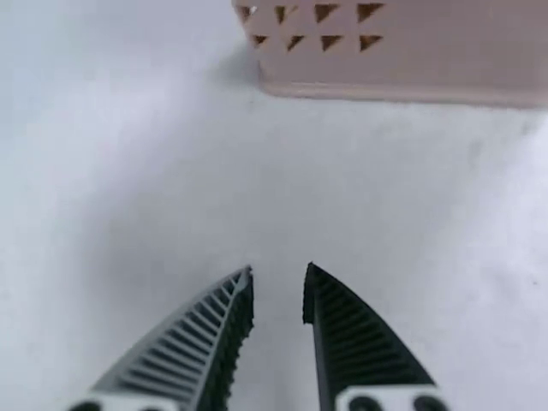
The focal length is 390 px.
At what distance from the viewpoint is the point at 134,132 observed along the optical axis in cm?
22.0

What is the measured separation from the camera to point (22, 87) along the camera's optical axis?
262 millimetres

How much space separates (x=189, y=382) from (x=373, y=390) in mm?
38

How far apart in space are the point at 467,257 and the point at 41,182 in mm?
231

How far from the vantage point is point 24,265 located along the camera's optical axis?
0.215 meters

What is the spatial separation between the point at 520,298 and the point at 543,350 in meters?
0.020

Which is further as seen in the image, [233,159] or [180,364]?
[233,159]

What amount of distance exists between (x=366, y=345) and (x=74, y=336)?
0.163 metres

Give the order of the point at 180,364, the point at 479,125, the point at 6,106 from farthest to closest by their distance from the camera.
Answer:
the point at 6,106 → the point at 479,125 → the point at 180,364

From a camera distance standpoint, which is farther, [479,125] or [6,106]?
[6,106]

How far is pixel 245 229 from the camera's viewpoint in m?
0.183

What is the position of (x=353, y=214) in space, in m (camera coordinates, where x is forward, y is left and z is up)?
(0.174, -0.035, -0.004)

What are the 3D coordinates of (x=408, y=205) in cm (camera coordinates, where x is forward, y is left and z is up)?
(17.0, -5.9, 0.1)

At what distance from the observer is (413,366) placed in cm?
8.6

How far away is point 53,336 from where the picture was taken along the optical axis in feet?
0.653

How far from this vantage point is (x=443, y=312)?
154mm

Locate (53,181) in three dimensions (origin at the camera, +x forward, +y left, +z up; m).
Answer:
(0.227, 0.130, 0.015)

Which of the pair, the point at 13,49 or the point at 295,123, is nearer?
the point at 295,123

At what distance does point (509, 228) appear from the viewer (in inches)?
6.19

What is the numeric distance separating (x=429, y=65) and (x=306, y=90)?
5.8 centimetres

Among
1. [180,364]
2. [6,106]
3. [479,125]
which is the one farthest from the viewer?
[6,106]

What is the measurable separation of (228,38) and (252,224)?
0.113m

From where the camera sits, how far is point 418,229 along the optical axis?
167mm
